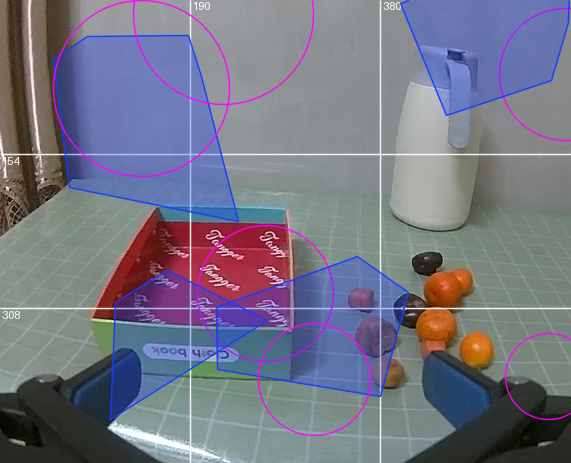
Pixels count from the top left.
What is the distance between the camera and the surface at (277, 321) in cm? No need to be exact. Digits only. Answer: 41
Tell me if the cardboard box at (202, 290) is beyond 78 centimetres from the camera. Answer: no
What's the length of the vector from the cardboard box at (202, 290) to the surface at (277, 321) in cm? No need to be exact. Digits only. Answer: 10
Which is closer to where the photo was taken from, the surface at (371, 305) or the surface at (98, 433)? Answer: surface at (98, 433)
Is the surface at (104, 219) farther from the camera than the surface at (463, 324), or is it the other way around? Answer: surface at (104, 219)
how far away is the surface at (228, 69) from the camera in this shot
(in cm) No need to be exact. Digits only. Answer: 70
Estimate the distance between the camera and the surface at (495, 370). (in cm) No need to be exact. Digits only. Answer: 35
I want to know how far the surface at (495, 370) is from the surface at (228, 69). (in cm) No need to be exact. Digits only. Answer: 61
